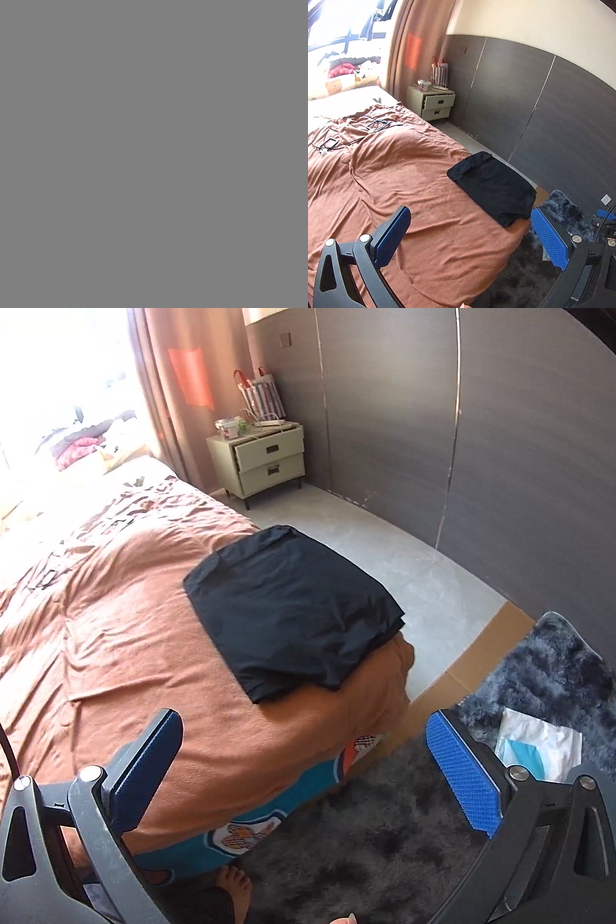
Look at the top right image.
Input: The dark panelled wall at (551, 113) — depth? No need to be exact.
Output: about 96 cm
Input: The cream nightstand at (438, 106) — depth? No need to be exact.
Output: about 149 cm
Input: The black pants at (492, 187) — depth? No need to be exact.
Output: about 48 cm
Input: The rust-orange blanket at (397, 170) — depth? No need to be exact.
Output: about 48 cm
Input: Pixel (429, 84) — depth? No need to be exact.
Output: about 133 cm
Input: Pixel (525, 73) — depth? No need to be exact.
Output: about 99 cm
